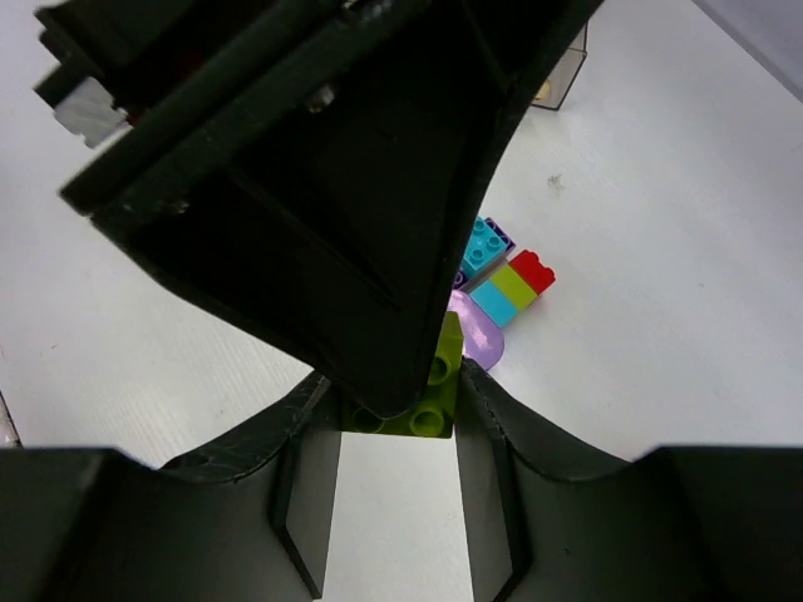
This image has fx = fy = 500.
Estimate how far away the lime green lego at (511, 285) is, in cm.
34.4
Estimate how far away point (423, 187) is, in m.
0.088
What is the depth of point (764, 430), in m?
0.349
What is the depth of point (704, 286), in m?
0.386
